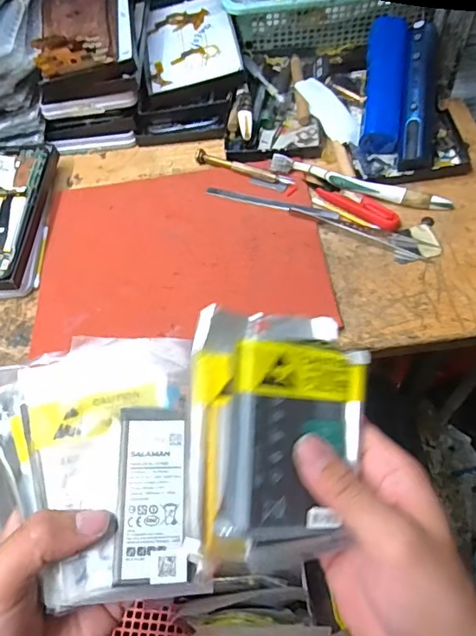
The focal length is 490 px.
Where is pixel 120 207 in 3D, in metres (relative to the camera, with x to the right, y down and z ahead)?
(-0.113, -0.106, 0.477)

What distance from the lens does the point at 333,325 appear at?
295mm

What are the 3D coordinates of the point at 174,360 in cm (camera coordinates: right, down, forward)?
(-3.7, 2.4, 28.7)

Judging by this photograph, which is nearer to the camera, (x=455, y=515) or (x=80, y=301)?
(x=80, y=301)

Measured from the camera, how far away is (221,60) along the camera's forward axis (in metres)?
0.51

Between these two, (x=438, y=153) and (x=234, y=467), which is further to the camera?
(x=438, y=153)

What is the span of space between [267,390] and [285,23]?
1.490 feet

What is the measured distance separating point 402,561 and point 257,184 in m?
0.35

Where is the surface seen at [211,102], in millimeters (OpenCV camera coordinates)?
(-27, -220, 506)

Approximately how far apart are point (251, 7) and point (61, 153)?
24.9cm

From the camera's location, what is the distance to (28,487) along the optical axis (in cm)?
25.9

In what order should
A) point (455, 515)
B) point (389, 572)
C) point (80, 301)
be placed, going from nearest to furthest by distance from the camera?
point (389, 572) < point (80, 301) < point (455, 515)

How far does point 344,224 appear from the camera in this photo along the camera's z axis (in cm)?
43.9

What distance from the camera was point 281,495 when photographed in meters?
0.25

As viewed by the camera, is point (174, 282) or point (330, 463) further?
point (174, 282)

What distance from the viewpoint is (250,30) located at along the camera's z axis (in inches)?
21.30

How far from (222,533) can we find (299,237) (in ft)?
0.89

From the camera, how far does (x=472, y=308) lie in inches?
15.32

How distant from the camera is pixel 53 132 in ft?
1.68

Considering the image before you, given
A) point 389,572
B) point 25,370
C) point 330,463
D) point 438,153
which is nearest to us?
point 389,572

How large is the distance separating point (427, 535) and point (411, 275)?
23.2cm

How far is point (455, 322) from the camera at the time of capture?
1.264ft

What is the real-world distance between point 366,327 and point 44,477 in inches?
9.98
